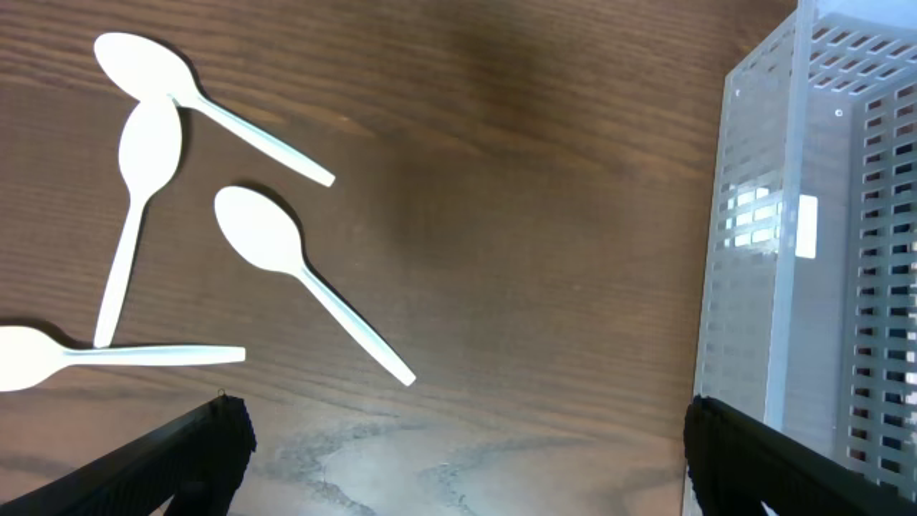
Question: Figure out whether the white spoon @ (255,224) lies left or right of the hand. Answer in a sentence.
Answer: To line up with the white spoon @ (255,224), the gripper must shift left.

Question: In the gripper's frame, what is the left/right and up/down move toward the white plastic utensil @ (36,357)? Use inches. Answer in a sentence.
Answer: The alignment correction needed for the white plastic utensil @ (36,357) in the gripper's frame is 10.1 inches to the left and 4.1 inches down.

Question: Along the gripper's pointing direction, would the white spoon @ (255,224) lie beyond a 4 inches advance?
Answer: yes

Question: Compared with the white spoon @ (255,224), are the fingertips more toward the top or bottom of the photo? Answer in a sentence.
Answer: The fingertips are closer to the bottom edge than the white spoon @ (255,224).

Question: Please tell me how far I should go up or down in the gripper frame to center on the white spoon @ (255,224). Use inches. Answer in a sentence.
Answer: The up/down offset of the white spoon @ (255,224) from the tool axis, in the gripper's own frame, is 1.5 inches down.

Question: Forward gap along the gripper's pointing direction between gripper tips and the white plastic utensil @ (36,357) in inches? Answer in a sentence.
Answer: The approach-axis offset between the TCP and the white plastic utensil @ (36,357) is 6.0 inches.

